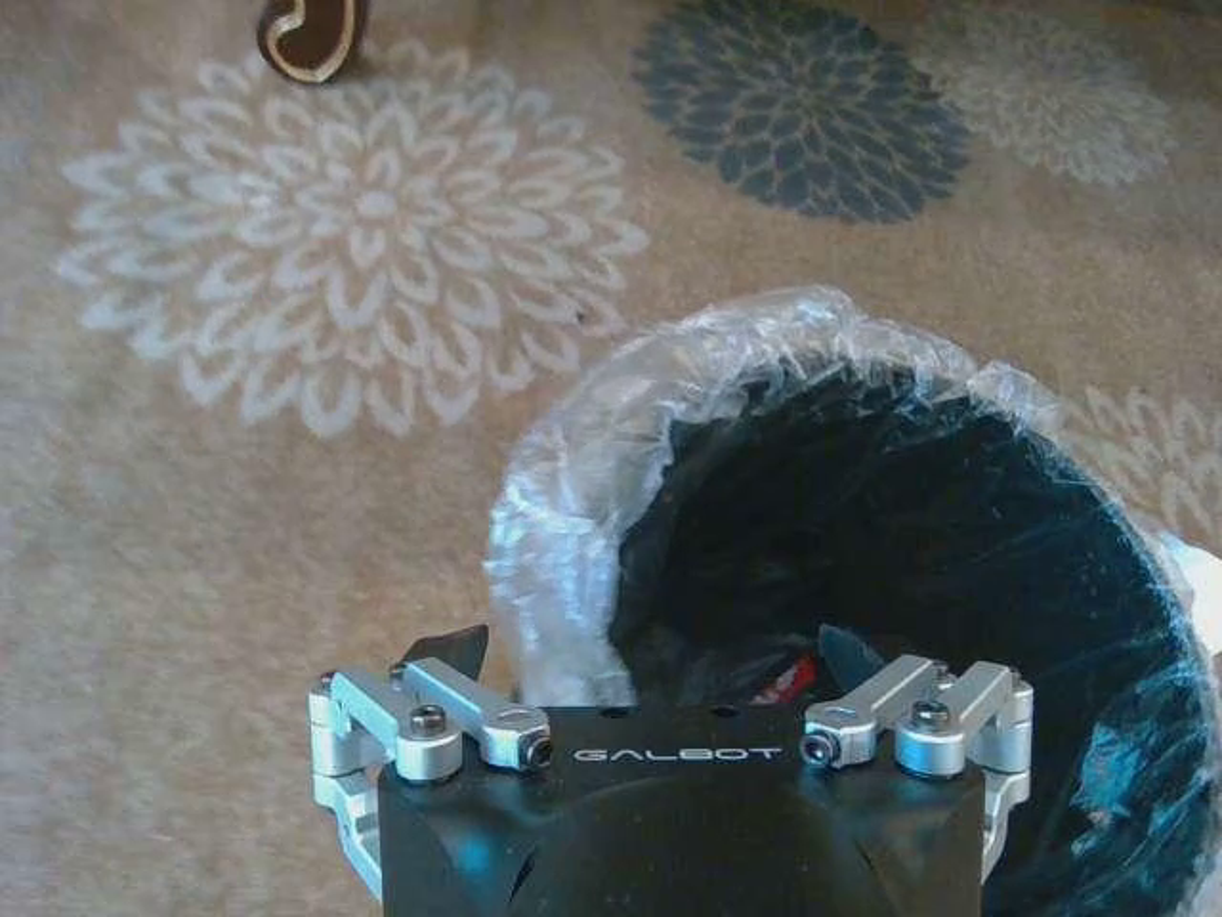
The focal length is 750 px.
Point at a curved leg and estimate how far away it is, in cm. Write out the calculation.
Pixel: (308, 37)
Endpoints: (258, 42), (358, 42)
Size in the image = 358 − 258 = 100 px
Physical size ≈ 8.6 cm
Distance from the camera = focal length × physical size / size in the image = 750 × 8.6 / 100 = 64.5 cm
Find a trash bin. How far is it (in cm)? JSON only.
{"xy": [787, 463], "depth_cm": 31.3}
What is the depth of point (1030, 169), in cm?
82.4
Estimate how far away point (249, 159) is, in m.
0.622
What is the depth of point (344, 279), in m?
0.582
